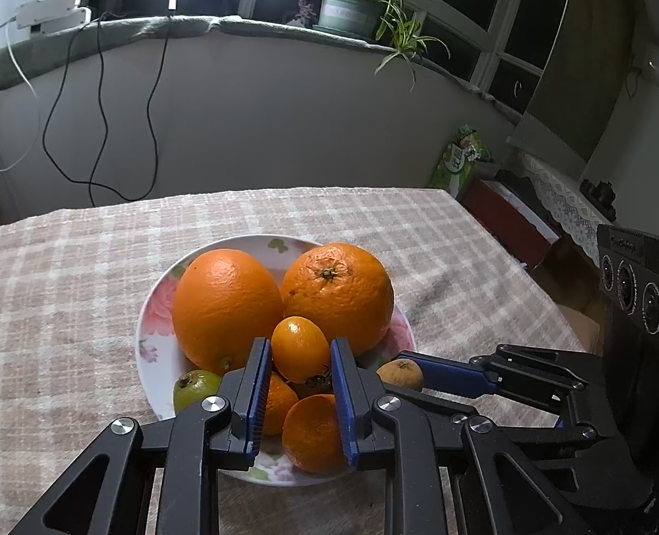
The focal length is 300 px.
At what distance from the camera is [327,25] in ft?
1.719

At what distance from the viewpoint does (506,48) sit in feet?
4.677

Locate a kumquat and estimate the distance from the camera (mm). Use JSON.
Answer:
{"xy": [300, 348], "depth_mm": 117}

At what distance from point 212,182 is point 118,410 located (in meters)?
0.548

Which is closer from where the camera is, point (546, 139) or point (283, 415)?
point (283, 415)

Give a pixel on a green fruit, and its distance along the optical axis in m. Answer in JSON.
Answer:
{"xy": [194, 386], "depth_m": 0.117}

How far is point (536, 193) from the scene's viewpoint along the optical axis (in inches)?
40.19

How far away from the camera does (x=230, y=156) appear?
0.573 metres

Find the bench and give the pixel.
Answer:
(35,296)

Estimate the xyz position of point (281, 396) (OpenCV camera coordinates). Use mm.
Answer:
(-23, 65, 142)

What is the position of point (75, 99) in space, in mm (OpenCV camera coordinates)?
(-407, -281, 307)

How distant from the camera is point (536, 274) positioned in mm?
773

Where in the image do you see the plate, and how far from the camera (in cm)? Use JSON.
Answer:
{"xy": [149, 329], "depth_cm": 15.3}

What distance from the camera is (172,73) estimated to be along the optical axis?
0.387m

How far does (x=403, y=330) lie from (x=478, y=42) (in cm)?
212.2

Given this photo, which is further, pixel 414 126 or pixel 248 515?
pixel 414 126

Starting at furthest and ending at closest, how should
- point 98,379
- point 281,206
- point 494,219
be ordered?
point 494,219 > point 281,206 > point 98,379

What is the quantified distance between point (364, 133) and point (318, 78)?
0.200 meters

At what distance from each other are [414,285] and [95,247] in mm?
304

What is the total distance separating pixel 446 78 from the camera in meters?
0.663

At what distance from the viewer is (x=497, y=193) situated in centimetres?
79.3
